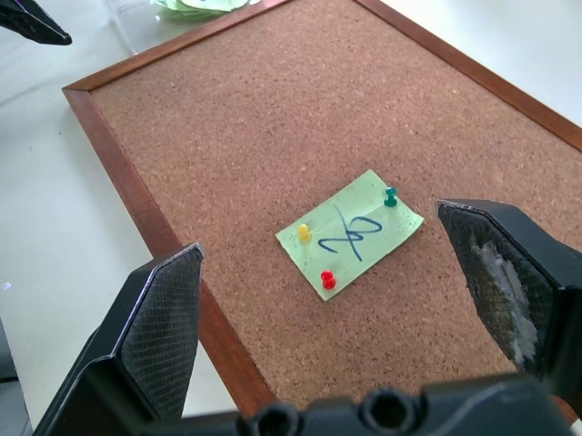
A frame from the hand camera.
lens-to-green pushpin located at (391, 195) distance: 23.1 cm.
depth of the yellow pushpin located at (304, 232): 22.2 cm.
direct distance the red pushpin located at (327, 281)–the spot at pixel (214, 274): 6.8 cm.
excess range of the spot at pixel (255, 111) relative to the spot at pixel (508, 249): 21.2 cm.
